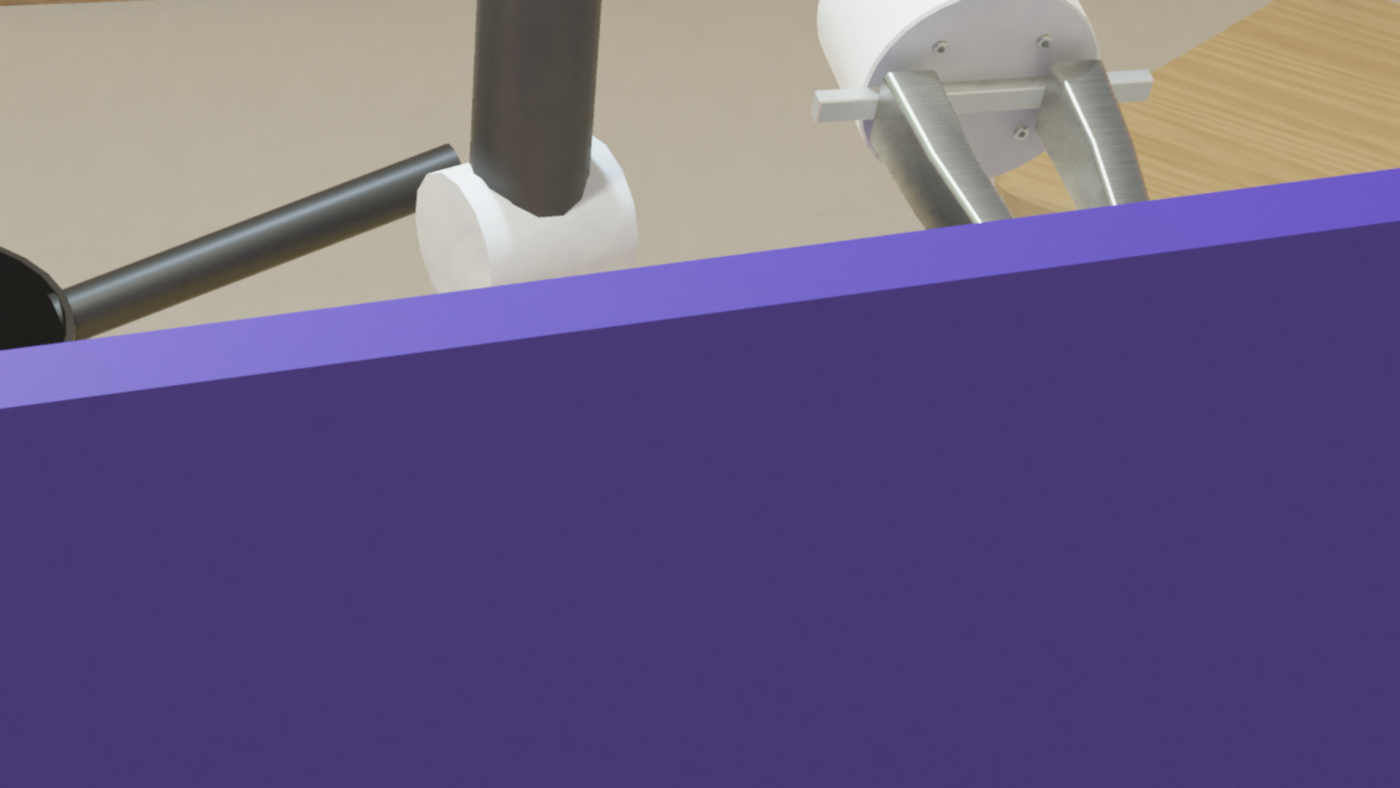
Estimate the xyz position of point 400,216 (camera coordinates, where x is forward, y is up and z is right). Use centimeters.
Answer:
(149.3, 7.1, -12.0)

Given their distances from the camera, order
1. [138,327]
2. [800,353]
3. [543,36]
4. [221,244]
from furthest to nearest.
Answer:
[138,327], [221,244], [543,36], [800,353]

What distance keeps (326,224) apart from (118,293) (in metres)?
0.087

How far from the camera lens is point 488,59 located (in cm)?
130.9

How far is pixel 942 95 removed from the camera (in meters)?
1.124

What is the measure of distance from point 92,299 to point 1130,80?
1.568 feet

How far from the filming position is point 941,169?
1.100 m

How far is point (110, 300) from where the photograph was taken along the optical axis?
1454 mm

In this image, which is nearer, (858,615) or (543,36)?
(858,615)

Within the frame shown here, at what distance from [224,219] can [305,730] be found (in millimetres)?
2722

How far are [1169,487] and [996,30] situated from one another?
1.488ft

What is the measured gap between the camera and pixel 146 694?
66.0 centimetres

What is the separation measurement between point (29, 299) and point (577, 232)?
0.260m

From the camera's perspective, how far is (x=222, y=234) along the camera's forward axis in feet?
4.824

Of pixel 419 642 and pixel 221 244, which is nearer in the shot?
pixel 419 642

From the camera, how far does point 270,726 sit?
671 millimetres

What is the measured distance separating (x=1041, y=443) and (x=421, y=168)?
2.714ft

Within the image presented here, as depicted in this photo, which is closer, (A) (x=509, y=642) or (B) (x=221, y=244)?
(A) (x=509, y=642)

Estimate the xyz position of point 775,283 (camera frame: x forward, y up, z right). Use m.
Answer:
(0.664, 0.020, 0.013)

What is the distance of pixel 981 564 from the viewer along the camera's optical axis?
69.7 centimetres

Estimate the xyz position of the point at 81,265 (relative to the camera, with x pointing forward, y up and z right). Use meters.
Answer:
(3.286, 0.114, -0.547)

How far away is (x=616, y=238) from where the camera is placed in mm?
1356

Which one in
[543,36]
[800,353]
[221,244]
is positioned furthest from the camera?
[221,244]
